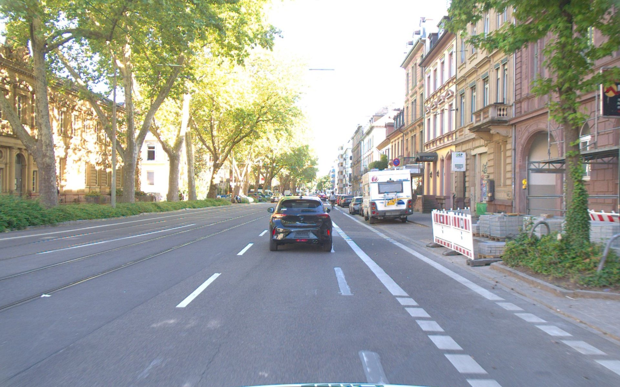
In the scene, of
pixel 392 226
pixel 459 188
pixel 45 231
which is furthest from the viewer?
pixel 459 188

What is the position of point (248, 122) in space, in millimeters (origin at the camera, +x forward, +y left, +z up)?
(58713, 7546, 7270)

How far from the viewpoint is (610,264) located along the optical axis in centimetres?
879

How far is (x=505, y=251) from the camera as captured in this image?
37.3 feet

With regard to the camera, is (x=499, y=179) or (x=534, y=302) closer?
(x=534, y=302)

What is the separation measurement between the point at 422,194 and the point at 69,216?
25.7 metres

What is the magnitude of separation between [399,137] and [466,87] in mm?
27027

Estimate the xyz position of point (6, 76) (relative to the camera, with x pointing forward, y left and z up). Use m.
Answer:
(37.86, 22.42, 7.87)

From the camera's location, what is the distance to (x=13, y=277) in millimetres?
9548

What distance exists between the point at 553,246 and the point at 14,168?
129 ft

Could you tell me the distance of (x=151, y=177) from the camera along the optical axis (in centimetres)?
7866

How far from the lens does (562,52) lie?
9.61 metres

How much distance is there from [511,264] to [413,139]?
41.3 m

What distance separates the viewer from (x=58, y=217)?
2413 centimetres

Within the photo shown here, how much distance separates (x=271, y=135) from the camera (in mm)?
64694

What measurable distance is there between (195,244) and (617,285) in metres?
11.3

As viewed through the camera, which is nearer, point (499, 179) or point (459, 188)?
point (499, 179)

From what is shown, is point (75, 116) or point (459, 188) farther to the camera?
point (75, 116)

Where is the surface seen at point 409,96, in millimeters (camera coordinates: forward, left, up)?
(52728, -9565, 9078)

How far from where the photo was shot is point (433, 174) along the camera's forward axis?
42.2 metres

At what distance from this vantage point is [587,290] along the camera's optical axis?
315 inches

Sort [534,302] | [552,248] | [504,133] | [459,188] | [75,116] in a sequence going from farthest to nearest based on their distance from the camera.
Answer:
[75,116] > [459,188] > [504,133] > [552,248] > [534,302]

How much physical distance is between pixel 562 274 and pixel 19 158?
4212 centimetres
